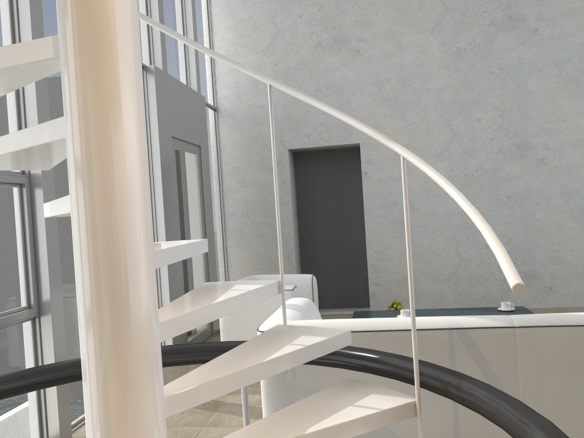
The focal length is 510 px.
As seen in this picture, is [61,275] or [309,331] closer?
[309,331]

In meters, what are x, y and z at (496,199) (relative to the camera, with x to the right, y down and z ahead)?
(2.41, -0.23, 5.97)

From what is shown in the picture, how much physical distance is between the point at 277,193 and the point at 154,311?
1.01 metres

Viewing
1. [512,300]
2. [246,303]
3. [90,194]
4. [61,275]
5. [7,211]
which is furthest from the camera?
[512,300]

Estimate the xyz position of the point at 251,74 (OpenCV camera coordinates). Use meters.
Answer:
(-0.18, -0.64, 2.24)

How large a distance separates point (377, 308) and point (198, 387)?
495cm

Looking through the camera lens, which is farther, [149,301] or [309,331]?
[309,331]

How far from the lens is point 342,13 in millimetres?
6229

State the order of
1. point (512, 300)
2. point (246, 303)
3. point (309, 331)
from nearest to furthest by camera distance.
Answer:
point (246, 303) < point (309, 331) < point (512, 300)

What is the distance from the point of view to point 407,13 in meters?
6.09

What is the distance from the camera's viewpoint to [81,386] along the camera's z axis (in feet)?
11.0

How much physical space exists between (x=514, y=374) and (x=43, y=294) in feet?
8.50

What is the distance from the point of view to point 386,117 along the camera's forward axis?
616 centimetres

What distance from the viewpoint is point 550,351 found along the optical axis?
2403 mm

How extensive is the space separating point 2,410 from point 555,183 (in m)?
5.75

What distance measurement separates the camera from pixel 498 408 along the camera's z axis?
1.49 meters

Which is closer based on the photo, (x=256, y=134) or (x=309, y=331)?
(x=309, y=331)

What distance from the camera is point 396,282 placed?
6.19m

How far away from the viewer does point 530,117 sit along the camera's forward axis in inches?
232

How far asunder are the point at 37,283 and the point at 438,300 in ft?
15.0

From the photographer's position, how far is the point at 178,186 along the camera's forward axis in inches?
197

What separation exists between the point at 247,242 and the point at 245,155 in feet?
3.65

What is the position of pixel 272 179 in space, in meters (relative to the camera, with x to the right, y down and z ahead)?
(-0.25, -0.50, 6.42)
